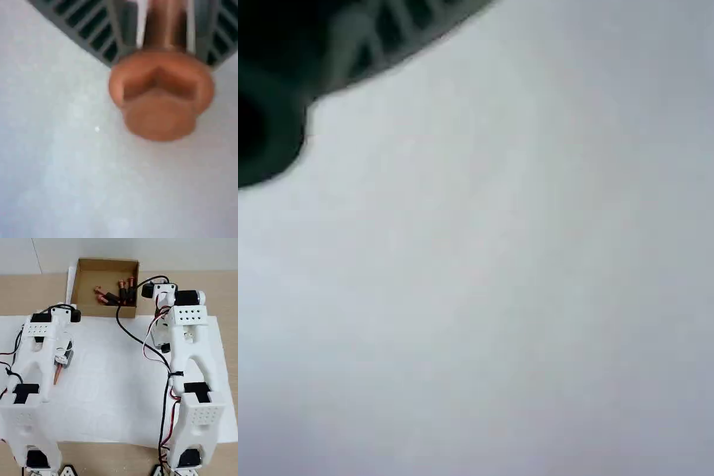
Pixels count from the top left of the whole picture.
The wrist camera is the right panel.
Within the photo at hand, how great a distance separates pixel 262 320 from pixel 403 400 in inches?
2.61

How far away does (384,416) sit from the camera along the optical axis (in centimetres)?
22.5

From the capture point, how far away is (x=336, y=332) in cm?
20.9

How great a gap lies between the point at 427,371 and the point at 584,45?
0.14 m

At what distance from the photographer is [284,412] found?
0.22m

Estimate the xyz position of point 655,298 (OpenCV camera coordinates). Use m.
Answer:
(0.067, 0.023, 0.206)

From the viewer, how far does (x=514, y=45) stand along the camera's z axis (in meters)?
0.17

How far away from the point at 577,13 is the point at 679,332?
0.12 m

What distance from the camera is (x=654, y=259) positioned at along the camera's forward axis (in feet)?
0.66

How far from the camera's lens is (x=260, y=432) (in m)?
0.23

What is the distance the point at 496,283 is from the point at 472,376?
4.2cm

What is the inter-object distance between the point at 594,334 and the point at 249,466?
0.532 feet

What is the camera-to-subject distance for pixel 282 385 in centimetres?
21.9

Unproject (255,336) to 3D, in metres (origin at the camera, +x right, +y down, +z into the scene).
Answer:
(-0.088, 0.039, 0.209)

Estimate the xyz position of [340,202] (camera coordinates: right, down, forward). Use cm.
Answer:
(-4.9, -1.3, 19.0)

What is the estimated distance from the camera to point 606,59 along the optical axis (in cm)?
17.5

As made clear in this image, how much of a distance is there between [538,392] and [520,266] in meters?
0.06

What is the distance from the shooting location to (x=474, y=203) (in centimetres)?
19.1
